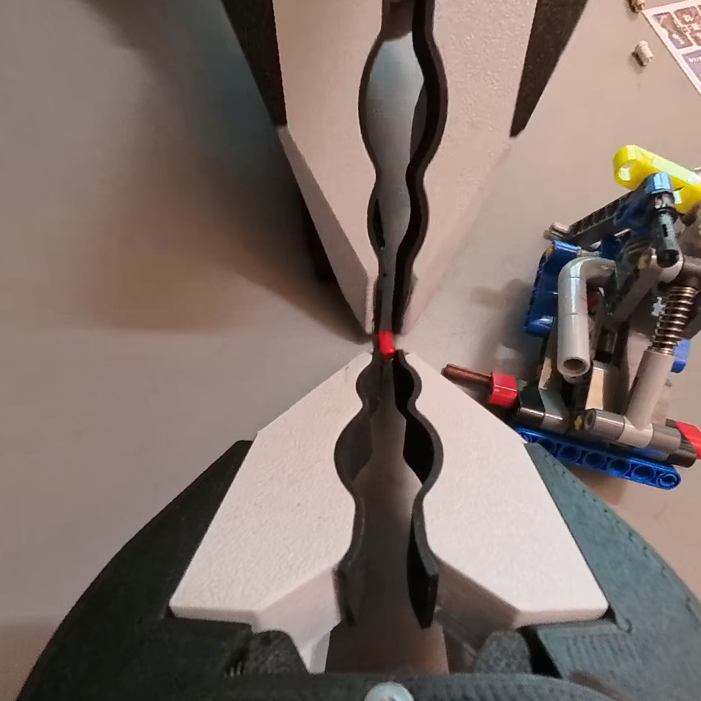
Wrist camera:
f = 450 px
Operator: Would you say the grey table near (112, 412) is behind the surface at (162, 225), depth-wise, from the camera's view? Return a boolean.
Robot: False
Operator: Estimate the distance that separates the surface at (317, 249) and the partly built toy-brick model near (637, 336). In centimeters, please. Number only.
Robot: 10.7
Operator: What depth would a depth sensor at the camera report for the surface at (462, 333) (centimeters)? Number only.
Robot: 16.5
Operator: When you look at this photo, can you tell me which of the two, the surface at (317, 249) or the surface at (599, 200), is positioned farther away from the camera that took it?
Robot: surface at (599, 200)
